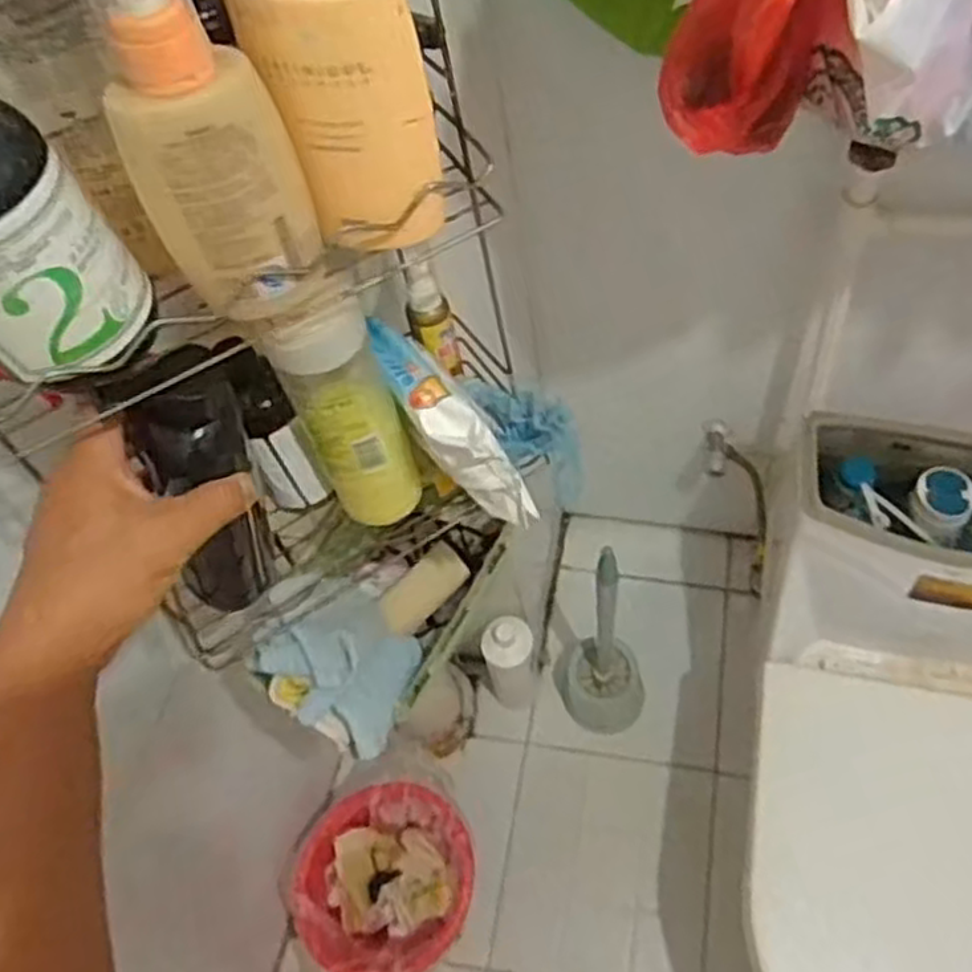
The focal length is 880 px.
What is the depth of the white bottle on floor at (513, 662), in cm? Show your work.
Edges: (503, 615), (517, 709)
Physical size ≈ 14.6 cm
Size in the image = sqrt((517 - 503)^2 + (709 - 615)^2) = 95 px
Distance = focal length * physical size / size in the image = 880 * 14.6 / 95 = 135.2 cm
